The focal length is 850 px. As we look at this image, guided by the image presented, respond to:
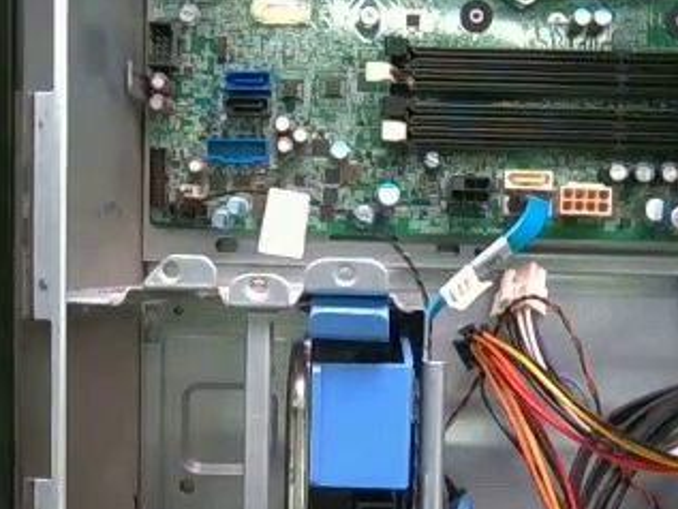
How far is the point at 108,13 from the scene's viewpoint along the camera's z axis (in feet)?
0.930

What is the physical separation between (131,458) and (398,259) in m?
0.127

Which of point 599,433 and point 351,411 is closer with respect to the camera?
point 351,411

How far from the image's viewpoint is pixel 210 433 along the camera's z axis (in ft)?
1.102

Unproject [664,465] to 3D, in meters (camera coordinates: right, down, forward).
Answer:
(0.101, 0.066, 0.258)

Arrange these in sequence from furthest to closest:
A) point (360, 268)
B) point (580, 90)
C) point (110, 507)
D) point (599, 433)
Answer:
point (580, 90)
point (110, 507)
point (599, 433)
point (360, 268)

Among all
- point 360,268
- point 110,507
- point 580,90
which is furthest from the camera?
point 580,90

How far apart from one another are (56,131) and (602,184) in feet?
0.698

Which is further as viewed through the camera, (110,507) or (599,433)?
(110,507)

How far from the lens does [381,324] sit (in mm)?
174

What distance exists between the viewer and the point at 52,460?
0.557 ft

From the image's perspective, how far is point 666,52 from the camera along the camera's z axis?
0.319 m

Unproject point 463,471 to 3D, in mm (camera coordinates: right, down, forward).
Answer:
(50, 87, 334)

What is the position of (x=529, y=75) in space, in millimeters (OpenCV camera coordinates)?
(70, -65, 316)

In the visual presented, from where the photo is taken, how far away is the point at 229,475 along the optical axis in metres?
0.335

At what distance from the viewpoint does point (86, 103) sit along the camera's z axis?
0.868 ft

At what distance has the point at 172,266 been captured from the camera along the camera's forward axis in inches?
7.14

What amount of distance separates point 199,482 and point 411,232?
13.1cm

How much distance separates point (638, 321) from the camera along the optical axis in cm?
32.9

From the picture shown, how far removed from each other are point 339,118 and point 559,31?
0.289 ft

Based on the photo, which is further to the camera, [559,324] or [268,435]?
[559,324]
